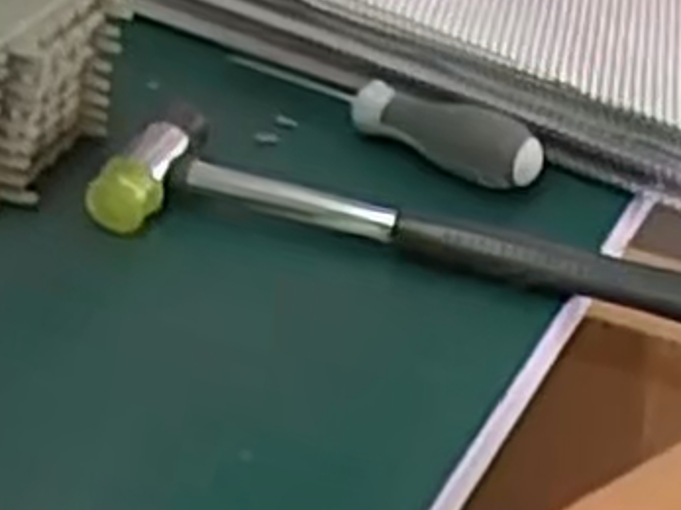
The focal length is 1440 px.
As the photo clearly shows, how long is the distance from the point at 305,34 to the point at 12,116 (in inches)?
5.71

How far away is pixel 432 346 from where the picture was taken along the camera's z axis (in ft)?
1.744

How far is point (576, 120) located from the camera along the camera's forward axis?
58.6 cm

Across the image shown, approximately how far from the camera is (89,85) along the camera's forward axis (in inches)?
24.10

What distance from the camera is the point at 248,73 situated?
657mm

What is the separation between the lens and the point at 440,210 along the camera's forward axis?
0.567 metres

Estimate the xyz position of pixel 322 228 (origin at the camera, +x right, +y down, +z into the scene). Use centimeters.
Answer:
(-0.6, -1.0, 56.4)

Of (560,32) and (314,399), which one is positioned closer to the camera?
(314,399)

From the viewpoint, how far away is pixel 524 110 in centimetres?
59.5

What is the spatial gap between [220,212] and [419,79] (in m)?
0.110

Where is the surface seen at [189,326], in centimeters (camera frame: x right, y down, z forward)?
(-5.4, 2.6, 54.0)

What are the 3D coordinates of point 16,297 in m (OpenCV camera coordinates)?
(-0.115, 0.015, 0.547)

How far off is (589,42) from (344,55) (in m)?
0.123

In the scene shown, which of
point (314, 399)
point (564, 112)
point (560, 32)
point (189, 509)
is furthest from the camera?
point (560, 32)

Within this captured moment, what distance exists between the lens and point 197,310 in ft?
1.789

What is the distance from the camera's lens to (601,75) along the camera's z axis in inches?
26.56

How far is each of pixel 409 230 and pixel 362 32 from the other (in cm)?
12.2

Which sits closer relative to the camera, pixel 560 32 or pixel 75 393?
pixel 75 393

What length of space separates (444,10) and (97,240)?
216 millimetres

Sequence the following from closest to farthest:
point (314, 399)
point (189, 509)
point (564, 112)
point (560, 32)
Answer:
point (189, 509)
point (314, 399)
point (564, 112)
point (560, 32)

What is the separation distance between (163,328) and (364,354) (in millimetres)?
72

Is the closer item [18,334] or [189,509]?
[189,509]

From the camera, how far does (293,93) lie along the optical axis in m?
0.645
